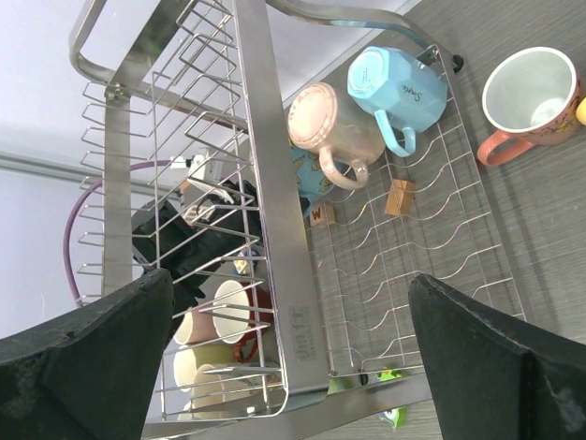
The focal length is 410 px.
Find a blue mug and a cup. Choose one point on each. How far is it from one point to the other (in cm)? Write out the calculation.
Blue mug: at (395, 86), depth ≈ 44.4 cm
Cup: at (533, 86), depth ≈ 42.4 cm
Offset across the image ≈ 14.2 cm
Depth offset = 44.4 − 42.4 = 2.0 cm
Straight-line distance = √(offset across the image² + depth offset²) = √(14.2² + 2.0²) = 14.3 cm
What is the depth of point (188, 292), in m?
0.487
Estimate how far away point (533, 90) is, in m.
0.428
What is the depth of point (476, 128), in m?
0.520
